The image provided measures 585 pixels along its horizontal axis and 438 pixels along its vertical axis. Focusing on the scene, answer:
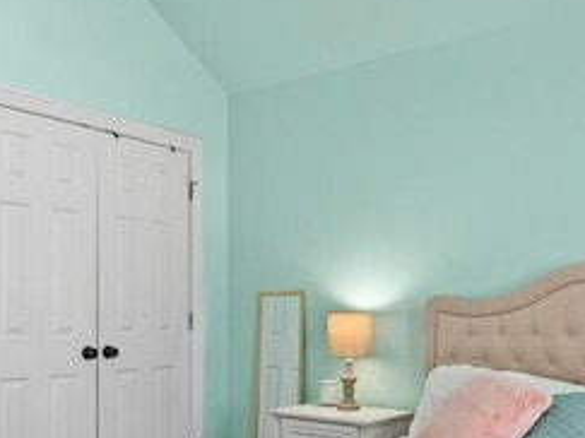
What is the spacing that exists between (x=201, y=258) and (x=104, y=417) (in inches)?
43.1

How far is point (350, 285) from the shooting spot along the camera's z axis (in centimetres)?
403

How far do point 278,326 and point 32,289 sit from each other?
138 cm

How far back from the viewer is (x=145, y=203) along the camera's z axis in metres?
4.14

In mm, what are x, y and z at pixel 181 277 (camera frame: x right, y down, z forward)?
(-630, 354, 4309)

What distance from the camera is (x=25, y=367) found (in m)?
3.48

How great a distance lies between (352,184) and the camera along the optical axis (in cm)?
407

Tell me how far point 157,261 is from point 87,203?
535mm

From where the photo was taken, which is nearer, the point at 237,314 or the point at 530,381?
the point at 530,381

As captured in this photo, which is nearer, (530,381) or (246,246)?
(530,381)

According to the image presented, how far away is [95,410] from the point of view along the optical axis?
3.76 meters

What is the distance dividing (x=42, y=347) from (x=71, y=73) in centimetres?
135

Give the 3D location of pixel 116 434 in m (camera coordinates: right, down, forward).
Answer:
(-0.92, 1.14, 3.85)

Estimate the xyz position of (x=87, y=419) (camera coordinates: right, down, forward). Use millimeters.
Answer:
(-1030, 1024, 3716)

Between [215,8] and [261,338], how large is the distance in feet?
6.01

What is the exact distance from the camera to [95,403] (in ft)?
12.3

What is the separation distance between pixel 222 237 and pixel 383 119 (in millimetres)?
1273

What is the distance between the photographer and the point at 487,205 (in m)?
3.54

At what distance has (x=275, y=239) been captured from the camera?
4.39 m

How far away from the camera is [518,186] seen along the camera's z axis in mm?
3456
